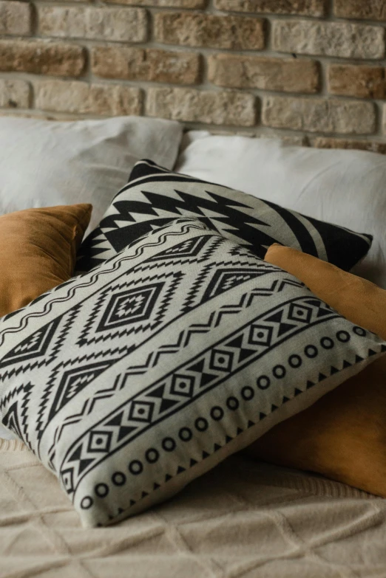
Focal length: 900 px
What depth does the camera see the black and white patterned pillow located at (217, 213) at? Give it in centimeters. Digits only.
146.5
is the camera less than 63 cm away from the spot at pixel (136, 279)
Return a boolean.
false
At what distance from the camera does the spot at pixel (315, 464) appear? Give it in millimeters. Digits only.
1138
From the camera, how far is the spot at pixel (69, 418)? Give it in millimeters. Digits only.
1046
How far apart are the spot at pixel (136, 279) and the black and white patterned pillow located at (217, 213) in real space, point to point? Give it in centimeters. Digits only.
31.9
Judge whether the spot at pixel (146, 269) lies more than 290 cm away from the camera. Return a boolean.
false
